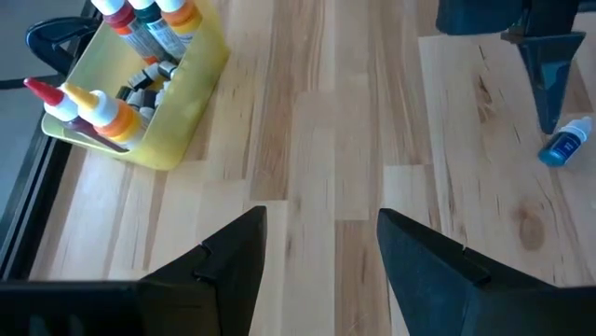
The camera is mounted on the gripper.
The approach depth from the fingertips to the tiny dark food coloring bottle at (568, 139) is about 0.136m.
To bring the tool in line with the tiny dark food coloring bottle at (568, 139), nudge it right.
